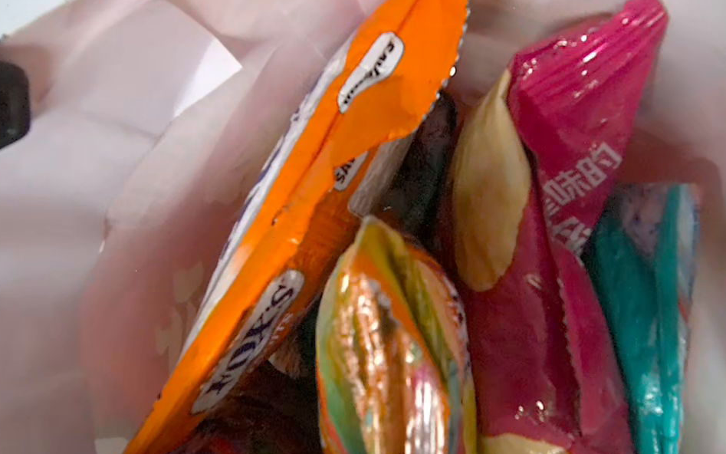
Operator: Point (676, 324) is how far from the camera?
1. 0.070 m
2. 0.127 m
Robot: 2
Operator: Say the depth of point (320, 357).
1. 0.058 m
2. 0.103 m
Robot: 2
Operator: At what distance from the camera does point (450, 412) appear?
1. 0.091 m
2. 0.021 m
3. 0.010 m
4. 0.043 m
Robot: 1
